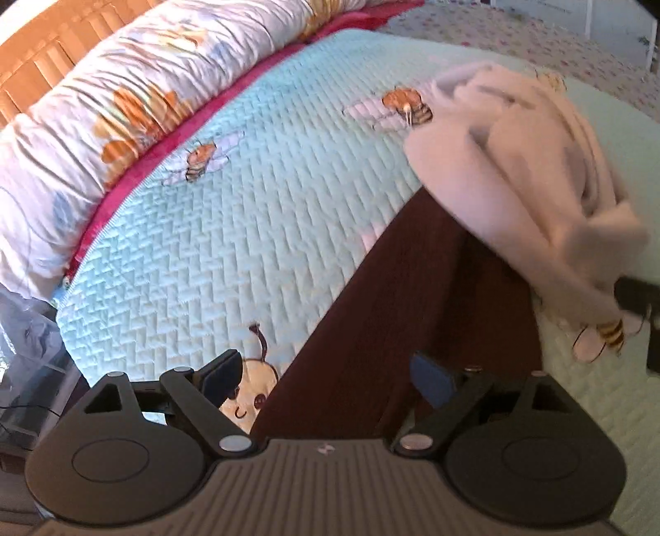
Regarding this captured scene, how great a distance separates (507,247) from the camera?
8.10 inches

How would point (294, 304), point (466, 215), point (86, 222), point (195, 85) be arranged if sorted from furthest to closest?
1. point (195, 85)
2. point (86, 222)
3. point (294, 304)
4. point (466, 215)

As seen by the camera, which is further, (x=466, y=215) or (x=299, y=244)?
(x=299, y=244)

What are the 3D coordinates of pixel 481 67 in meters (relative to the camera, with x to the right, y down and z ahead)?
(0.192, -0.260, 0.276)

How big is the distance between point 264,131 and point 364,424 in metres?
0.430

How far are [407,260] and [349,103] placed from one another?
0.329 m

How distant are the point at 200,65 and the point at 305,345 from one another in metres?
0.498

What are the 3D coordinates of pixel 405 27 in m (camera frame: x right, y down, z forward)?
(0.242, -0.767, 0.678)

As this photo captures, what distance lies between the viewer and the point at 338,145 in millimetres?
383

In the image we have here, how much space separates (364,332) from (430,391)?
11.5cm

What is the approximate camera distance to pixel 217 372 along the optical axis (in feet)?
0.351

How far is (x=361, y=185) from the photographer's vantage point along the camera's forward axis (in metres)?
0.340

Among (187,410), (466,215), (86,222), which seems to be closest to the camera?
(187,410)

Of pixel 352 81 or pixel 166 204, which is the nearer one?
pixel 166 204

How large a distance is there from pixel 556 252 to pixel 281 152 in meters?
0.357

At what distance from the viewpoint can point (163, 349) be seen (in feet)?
0.907

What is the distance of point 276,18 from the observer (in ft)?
1.501

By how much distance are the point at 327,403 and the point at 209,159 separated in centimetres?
39.6

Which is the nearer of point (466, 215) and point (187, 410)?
point (187, 410)

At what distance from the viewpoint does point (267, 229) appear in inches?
13.05

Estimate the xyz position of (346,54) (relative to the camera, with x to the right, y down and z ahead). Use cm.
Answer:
(4.5, -49.3, 54.5)

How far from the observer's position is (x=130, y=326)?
0.299m

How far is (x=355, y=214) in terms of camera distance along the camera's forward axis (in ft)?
1.054
